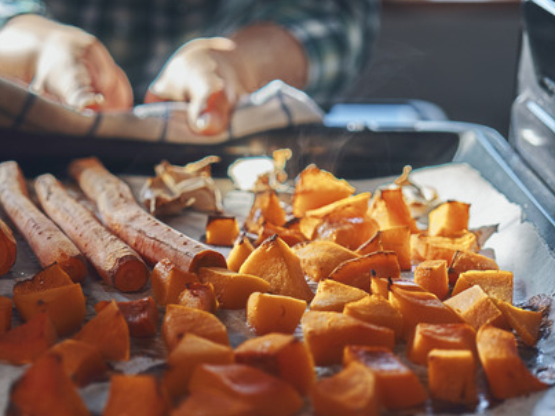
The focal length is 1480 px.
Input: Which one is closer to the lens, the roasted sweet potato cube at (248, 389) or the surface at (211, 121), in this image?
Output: roasted sweet potato cube at (248, 389)
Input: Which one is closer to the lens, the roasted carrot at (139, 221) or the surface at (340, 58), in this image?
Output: roasted carrot at (139, 221)
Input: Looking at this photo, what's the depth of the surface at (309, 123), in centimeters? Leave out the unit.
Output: 86.7
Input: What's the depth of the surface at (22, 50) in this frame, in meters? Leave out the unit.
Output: 0.970
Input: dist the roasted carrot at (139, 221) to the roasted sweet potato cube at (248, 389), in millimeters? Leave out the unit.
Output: 171
